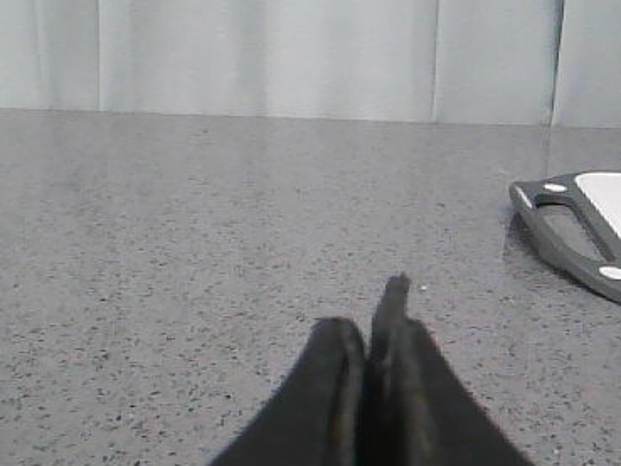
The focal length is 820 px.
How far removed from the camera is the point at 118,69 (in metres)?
0.76

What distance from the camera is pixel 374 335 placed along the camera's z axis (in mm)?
121

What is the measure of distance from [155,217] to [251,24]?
0.29 m

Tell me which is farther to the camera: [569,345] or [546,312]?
[546,312]

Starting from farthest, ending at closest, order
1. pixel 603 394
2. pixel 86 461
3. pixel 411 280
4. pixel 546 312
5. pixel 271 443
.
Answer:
1. pixel 411 280
2. pixel 546 312
3. pixel 603 394
4. pixel 86 461
5. pixel 271 443

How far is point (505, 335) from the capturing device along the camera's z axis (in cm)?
36.6

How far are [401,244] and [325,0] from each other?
13.12 inches

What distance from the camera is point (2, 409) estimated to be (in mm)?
316

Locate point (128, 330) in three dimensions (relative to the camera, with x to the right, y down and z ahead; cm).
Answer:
(-7.9, 4.2, 37.3)

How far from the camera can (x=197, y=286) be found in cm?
41.7

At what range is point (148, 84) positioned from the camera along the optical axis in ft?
2.52

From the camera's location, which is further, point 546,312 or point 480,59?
point 480,59

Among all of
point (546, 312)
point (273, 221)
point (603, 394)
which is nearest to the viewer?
point (603, 394)

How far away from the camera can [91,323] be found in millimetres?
380

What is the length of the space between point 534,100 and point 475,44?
0.255 ft

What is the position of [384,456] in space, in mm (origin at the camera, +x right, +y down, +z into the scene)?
(9, 26, 98)

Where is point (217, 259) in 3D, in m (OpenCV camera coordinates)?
(-0.049, 0.014, 0.449)

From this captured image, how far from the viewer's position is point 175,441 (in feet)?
0.97

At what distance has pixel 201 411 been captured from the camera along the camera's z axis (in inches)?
12.33

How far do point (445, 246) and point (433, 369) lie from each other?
1.212 ft

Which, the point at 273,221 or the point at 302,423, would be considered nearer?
the point at 302,423

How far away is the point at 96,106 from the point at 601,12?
1.531 ft

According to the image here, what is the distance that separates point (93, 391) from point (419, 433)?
26.1cm
